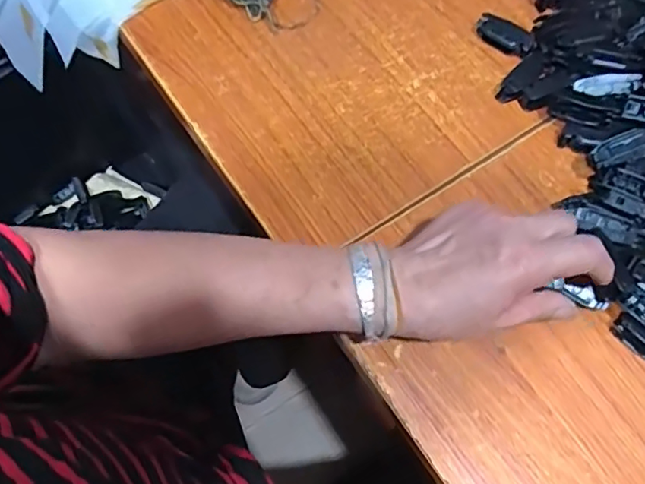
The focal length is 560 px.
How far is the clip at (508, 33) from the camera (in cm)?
45.6
